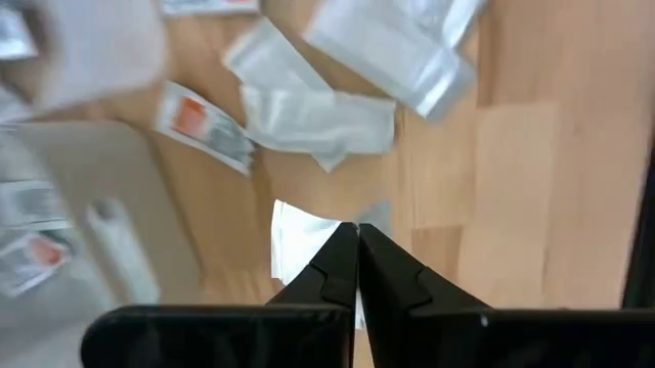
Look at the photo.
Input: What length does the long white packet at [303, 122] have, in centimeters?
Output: 7.9 centimeters
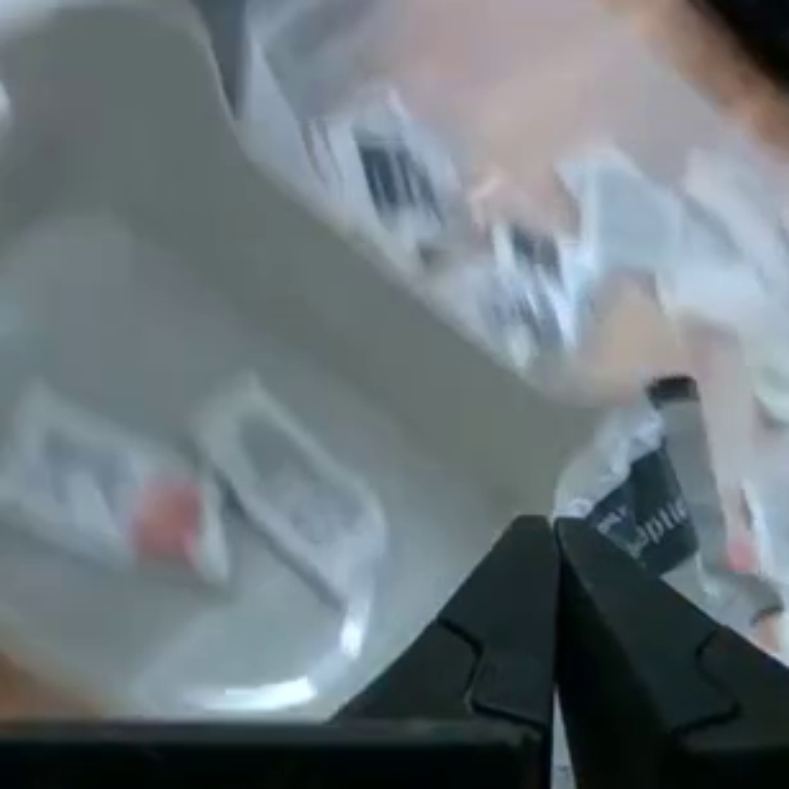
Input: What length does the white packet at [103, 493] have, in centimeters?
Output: 6.2 centimeters
